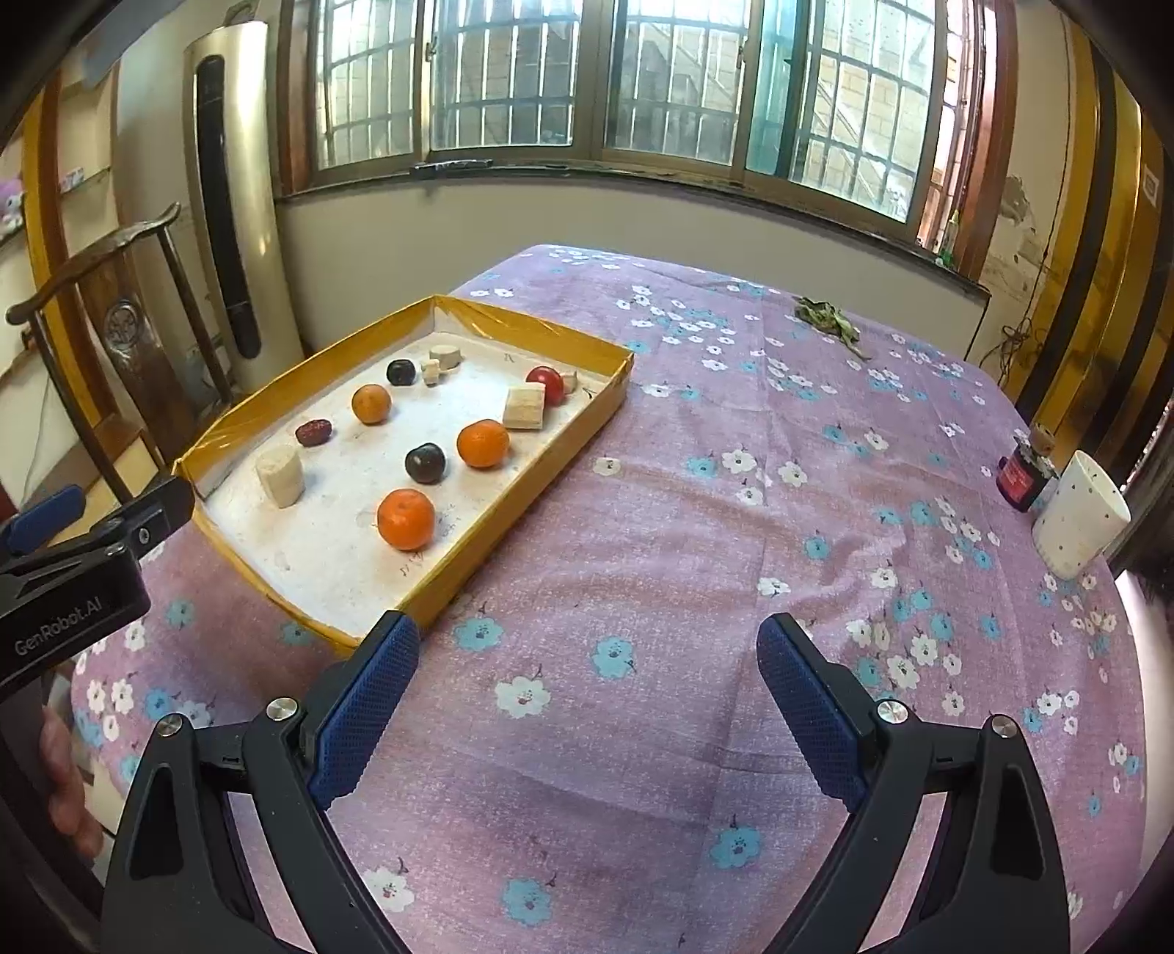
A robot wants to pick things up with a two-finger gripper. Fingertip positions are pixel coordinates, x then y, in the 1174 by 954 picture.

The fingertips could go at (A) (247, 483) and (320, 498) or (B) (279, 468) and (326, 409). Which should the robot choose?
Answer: A

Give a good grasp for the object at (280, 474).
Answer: [[255, 502], [318, 467]]

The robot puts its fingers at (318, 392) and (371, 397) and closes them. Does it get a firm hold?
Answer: No

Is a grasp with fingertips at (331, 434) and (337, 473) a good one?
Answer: No

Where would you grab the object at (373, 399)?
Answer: [[343, 411], [404, 415]]

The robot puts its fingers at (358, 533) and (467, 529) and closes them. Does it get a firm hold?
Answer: Yes

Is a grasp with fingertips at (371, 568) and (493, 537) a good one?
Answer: No

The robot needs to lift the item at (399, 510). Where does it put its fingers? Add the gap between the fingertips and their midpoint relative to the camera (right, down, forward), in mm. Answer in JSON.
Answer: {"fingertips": [[367, 547], [453, 517]], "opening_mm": 56, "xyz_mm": [-102, 26, 253]}

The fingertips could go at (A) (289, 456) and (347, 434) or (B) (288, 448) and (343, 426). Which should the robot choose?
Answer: B

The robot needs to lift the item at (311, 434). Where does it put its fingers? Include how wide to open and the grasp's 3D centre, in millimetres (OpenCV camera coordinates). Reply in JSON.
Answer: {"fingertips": [[313, 417], [319, 460]], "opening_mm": 59, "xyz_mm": [-206, -40, 304]}

